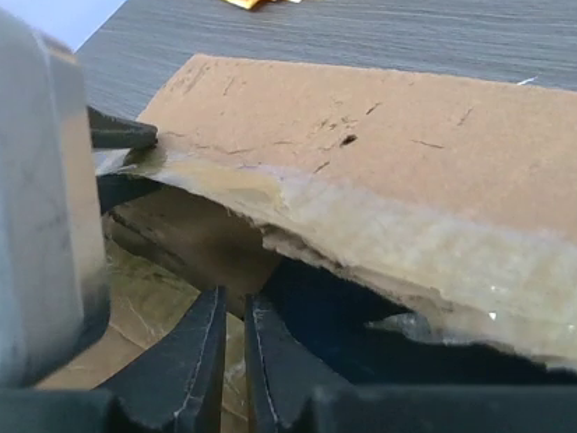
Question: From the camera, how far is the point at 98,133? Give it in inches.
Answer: The camera is 6.7 in from the point at 98,133.

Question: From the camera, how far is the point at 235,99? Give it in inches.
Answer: The camera is 8.2 in from the point at 235,99.

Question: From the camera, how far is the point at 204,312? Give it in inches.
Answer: The camera is 4.9 in from the point at 204,312.

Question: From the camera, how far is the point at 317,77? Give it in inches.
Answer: The camera is 7.6 in from the point at 317,77.

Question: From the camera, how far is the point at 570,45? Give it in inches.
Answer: The camera is 12.0 in from the point at 570,45.

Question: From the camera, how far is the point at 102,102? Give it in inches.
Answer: The camera is 18.3 in from the point at 102,102.

